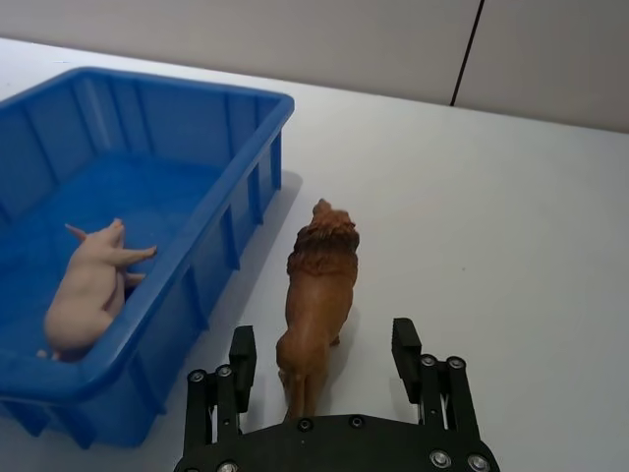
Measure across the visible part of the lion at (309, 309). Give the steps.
True size ≈ 2.8 cm
Opposite edges: (286, 306), (347, 314)
Size in the image = √((347 - 286)² + (314 - 306)²) = 62 px
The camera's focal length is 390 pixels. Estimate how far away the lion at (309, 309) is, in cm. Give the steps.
Distance from the camera = focal length · true size / size in the image = 390 · 2.8 / 62 = 17.6 cm
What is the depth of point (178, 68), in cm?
50.9
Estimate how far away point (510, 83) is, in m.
0.438
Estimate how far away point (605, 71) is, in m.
0.406
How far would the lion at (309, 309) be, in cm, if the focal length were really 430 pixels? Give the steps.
Distance from the camera = focal length · true size / size in the image = 430 · 2.8 / 62 = 19.4 cm
